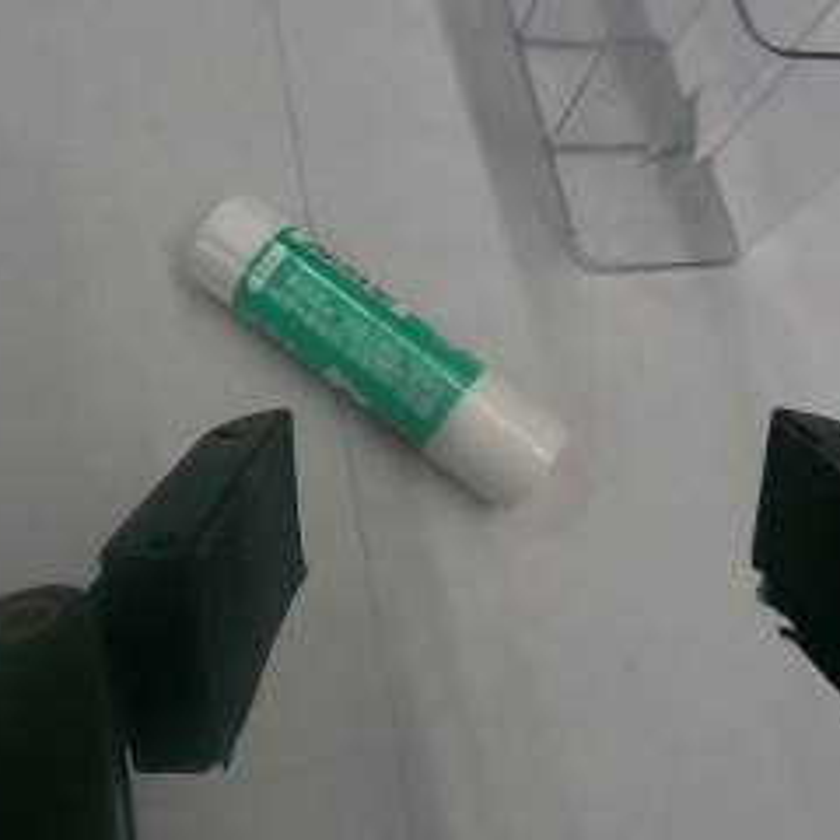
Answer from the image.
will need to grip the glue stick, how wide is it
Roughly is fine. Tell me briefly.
Around 2 centimetres across.
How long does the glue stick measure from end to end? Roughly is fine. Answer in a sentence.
That's around 10 centimetres.
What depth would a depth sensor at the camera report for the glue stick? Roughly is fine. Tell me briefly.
Approximately 17 centimetres.
